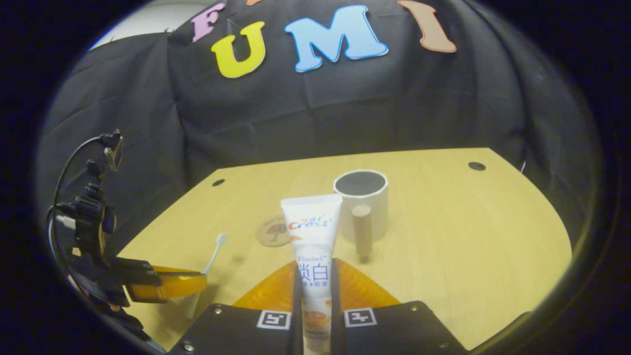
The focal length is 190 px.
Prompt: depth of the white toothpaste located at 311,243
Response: around 131 mm

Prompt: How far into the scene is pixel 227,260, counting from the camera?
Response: around 265 mm

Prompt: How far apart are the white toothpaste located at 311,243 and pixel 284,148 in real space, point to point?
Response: around 560 mm

